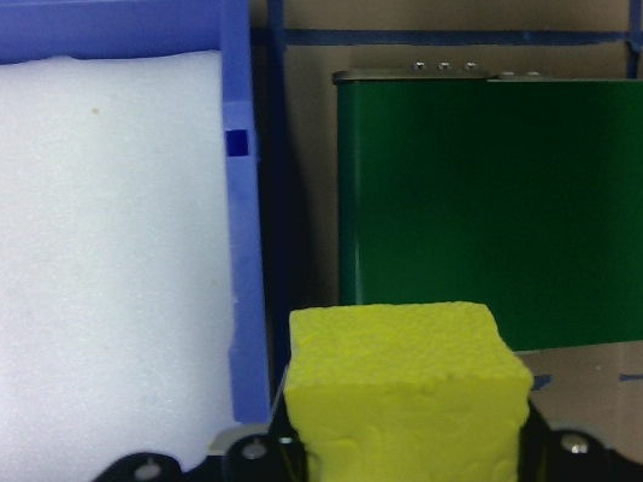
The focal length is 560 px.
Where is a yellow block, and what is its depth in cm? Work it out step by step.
Position in the image: (408, 387)
Opposite edges: (285, 392), (529, 392)
Size in the image = 529 - 285 = 244 px
Real size ≈ 5.2 cm
Distance from the camera = focal length × real size / size in the image = 560 × 5.2 / 244 = 11.9 cm
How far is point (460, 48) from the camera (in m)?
0.331
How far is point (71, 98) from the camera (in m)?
0.280
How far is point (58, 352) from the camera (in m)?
0.289
